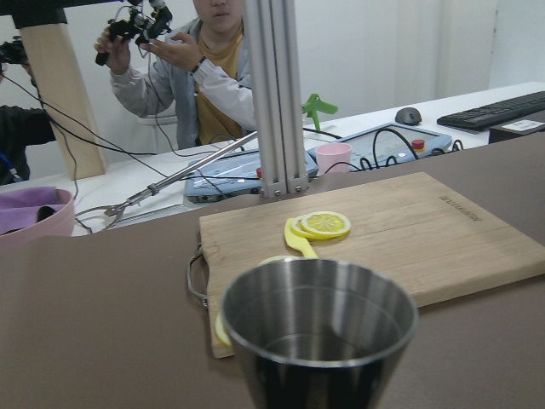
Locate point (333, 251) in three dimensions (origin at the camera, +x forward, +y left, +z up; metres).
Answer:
(0.419, -0.064, -0.048)

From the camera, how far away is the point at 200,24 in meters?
1.174

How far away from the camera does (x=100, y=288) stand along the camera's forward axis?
0.441m

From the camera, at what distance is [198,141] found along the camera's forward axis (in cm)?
132.1

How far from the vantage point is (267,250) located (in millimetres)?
437

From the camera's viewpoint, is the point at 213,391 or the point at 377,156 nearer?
the point at 213,391

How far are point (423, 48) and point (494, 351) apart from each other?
2.474 meters

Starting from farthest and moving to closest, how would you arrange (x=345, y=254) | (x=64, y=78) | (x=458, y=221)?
(x=64, y=78) → (x=458, y=221) → (x=345, y=254)

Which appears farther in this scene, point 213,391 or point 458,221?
point 458,221

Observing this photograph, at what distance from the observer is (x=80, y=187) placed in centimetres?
104.5

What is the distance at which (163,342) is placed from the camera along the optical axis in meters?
0.354

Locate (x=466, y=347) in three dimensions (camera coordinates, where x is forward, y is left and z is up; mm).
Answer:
(310, -152, -110)

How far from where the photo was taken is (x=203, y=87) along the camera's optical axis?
3.587 ft

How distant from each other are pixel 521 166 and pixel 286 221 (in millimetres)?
380

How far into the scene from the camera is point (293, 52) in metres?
0.512

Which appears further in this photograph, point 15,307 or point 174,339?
point 15,307

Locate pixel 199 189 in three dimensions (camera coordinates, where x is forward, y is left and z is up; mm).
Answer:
(860, 159, 37)

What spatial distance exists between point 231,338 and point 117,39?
42.75 inches

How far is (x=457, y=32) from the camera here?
2.179m

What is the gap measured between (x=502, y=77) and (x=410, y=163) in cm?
176.0

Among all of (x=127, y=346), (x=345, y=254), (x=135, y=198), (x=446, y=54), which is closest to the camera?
(x=127, y=346)

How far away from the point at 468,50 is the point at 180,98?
170.8 cm

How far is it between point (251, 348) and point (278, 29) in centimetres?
44.6
